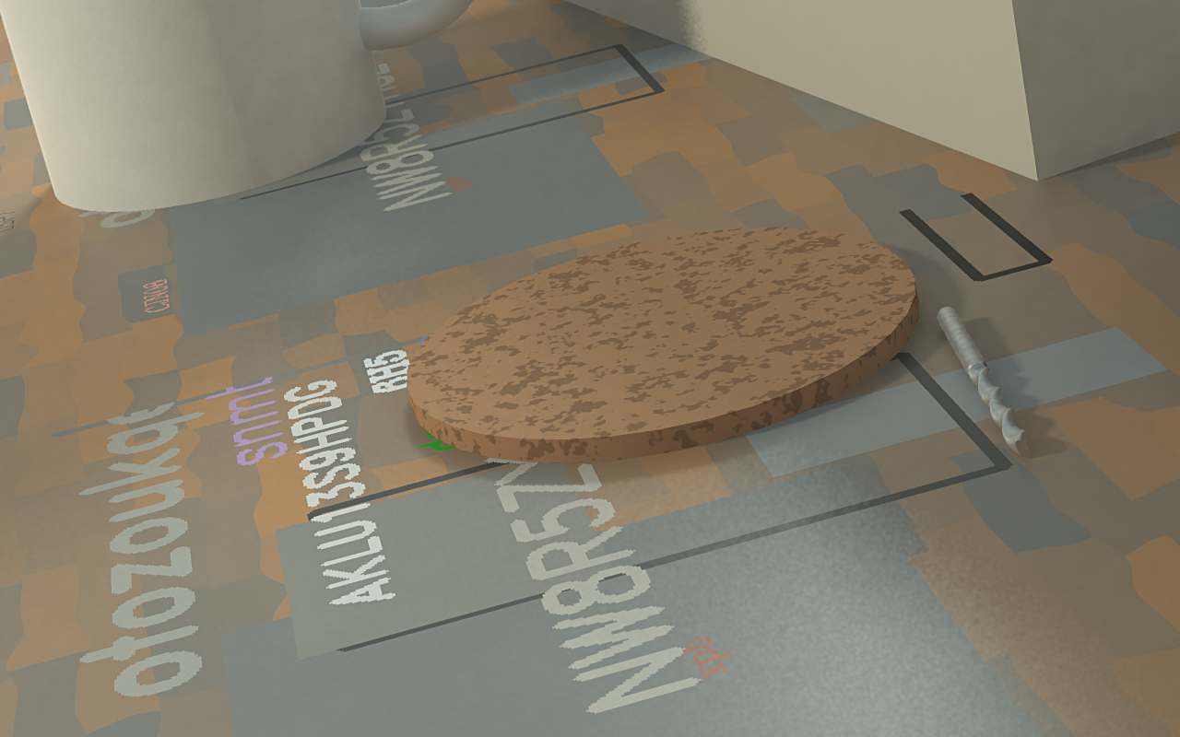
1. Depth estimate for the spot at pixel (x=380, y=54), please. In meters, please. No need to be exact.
0.65 metres
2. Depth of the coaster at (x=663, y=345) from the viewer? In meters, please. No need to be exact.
0.41 metres
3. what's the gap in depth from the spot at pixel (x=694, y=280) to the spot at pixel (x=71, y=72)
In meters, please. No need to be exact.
0.12 metres
